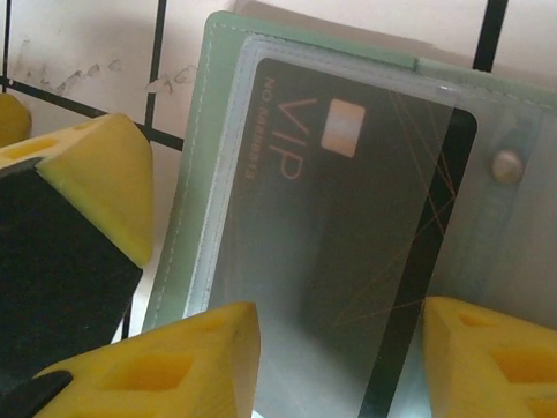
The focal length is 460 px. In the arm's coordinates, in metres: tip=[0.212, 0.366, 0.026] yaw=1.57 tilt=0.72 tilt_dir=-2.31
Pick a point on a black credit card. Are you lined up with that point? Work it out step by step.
Black credit card: pixel (341, 209)
Spot straight below the gripper: (356, 313)
Error right in the image: about -0.003 m
Error up in the image: about 0.023 m
Image right, in the arm's axes = (cos(yaw), sin(yaw)) = (cos(1.57), sin(1.57)) = (0.001, 1.000)
Image up, in the arm's axes = (-sin(yaw), cos(yaw)) = (-1.000, 0.001)
Move = error right * image right + error up * image up = -0.003 * (0.001, 1.000) + 0.023 * (-1.000, 0.001) = (-0.023, -0.003) m
New position = tip + move = (0.212, 0.366) + (-0.023, -0.003) = (0.189, 0.363) m
Length of the move = sqrt((-0.023)^2 + (-0.003)^2) = 0.023 m
Lined up (within 0.02 m)? 0.023 >= 0.02, so no
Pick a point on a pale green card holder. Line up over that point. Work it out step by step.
Pale green card holder: pixel (197, 163)
Spot straight below the gripper: (356, 313)
Error right in the image: about -0.049 m
Error up in the image: about 0.033 m
Image right, in the arm's axes = (cos(yaw), sin(yaw)) = (cos(1.57), sin(1.57)) = (0.001, 1.000)
Image up, in the arm's axes = (-sin(yaw), cos(yaw)) = (-1.000, 0.001)
Move = error right * image right + error up * image up = -0.049 * (0.001, 1.000) + 0.033 * (-1.000, 0.001) = (-0.033, -0.049) m
New position = tip + move = (0.212, 0.366) + (-0.033, -0.049) = (0.179, 0.317) m
Length of the move = sqrt((-0.033)^2 + (-0.049)^2) = 0.059 m
Lined up to begin with (within 0.02 m)? 0.059 >= 0.02, so no
